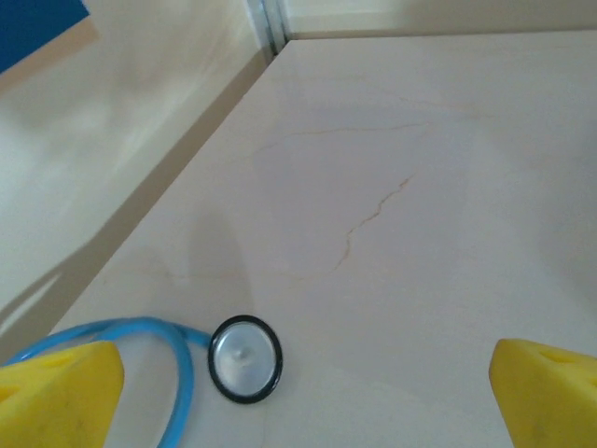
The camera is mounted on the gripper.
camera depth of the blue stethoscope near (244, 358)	203 millimetres
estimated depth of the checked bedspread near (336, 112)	checked bedspread not found
